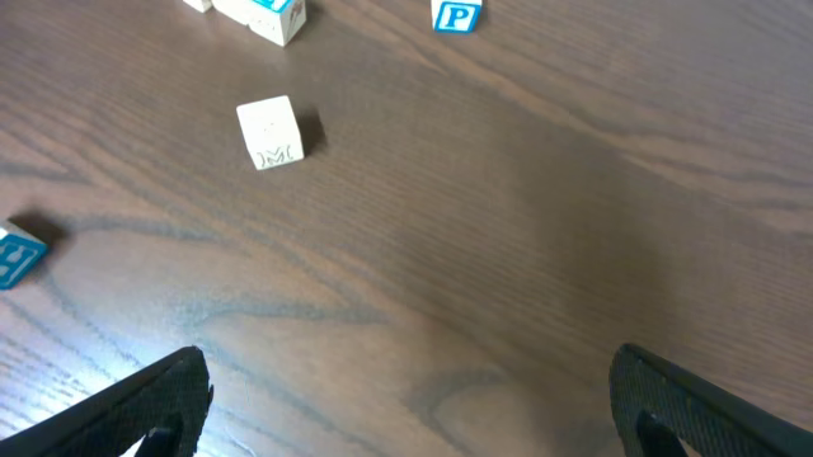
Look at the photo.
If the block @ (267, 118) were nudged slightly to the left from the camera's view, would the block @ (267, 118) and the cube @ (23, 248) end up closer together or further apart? closer together
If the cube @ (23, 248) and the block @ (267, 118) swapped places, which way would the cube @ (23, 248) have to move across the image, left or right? right
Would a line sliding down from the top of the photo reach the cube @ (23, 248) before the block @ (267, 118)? no
